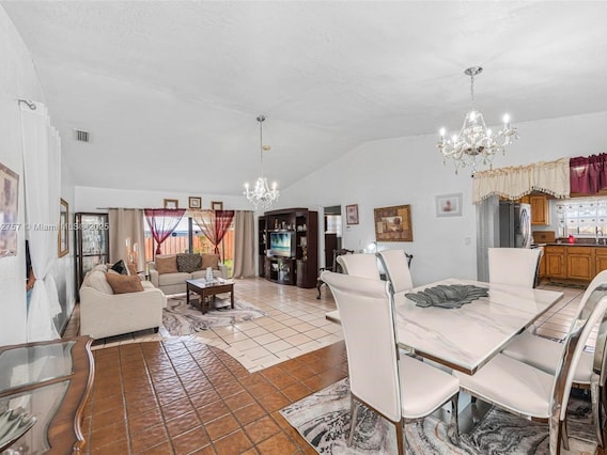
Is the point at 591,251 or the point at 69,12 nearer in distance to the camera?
the point at 69,12

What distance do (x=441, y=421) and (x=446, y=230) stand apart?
129 inches

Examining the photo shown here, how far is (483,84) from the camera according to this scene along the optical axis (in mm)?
2688

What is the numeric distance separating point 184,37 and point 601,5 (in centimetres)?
264

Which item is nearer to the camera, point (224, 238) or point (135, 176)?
point (135, 176)

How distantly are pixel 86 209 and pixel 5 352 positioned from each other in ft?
18.9

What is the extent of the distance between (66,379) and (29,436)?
1.15 feet

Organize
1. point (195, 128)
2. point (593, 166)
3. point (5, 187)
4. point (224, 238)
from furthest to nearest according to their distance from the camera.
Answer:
point (224, 238)
point (195, 128)
point (593, 166)
point (5, 187)

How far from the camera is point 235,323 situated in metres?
4.14

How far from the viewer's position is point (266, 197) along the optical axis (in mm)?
4687

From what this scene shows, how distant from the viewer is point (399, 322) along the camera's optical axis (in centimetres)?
177

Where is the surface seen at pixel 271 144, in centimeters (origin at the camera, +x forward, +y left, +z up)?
(523, 56, 151)

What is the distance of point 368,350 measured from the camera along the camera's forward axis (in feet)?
4.97

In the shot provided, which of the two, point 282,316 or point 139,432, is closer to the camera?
point 139,432

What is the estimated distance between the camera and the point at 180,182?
6.50m

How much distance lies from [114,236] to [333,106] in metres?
5.50

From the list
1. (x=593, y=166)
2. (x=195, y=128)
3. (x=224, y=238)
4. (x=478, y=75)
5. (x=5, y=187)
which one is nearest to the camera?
(x=5, y=187)

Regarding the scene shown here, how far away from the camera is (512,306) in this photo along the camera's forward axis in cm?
205

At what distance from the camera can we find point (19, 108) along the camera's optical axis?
2.02 meters

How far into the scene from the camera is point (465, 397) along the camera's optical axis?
7.03ft

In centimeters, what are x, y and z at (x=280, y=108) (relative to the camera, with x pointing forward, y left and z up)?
(366, 28, 152)

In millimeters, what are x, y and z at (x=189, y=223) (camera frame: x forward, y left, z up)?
(7501, 2917, 99)

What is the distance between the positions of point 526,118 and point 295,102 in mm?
2945
